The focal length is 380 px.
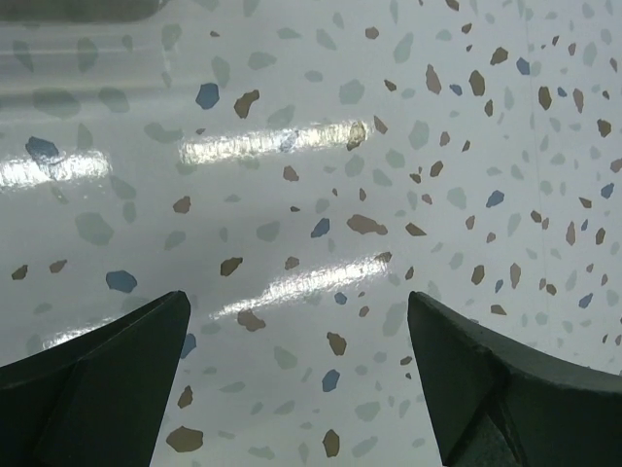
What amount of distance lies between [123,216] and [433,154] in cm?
20.7

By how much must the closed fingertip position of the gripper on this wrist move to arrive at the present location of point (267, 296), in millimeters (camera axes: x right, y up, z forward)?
(-23, -13, 88)

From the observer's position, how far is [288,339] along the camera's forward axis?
24.4cm

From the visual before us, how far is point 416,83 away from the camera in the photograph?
263mm

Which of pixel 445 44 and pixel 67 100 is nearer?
pixel 67 100

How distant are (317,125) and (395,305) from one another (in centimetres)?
13.5

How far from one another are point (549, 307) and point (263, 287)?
25.5 cm

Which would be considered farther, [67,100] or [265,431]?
[265,431]

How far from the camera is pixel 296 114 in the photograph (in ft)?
0.77

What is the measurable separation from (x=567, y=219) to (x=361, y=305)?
20.9 cm

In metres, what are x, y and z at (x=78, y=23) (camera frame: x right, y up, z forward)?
(-0.121, 0.108, 0.190)

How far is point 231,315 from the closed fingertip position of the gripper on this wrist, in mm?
95

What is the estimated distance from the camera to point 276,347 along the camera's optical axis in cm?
24.1

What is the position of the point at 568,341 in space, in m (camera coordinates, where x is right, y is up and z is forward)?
(0.227, -0.095, 0.339)

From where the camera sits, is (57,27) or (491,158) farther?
(491,158)

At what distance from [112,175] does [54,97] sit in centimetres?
4.6

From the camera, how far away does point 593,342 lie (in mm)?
351

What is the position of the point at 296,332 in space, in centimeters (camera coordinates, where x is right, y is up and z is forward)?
(-1.3, -6.2, 24.5)

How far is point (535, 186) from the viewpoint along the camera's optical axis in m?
0.31

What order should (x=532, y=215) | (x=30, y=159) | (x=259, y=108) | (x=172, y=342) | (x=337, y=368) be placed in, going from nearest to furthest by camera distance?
(x=172, y=342) → (x=30, y=159) → (x=259, y=108) → (x=337, y=368) → (x=532, y=215)

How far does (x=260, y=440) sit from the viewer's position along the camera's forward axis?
0.24 meters

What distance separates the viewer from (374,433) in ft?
0.89

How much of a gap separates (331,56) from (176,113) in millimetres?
103

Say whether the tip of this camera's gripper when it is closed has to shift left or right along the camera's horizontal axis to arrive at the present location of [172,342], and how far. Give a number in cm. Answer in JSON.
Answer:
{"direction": "left", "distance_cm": 4.2}

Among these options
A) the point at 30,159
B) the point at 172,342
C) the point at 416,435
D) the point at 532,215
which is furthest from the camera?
the point at 532,215

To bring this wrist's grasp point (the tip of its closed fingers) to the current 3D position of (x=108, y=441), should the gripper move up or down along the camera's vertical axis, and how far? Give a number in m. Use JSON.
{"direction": "down", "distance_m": 0.025}

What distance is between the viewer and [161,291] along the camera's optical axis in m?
0.21
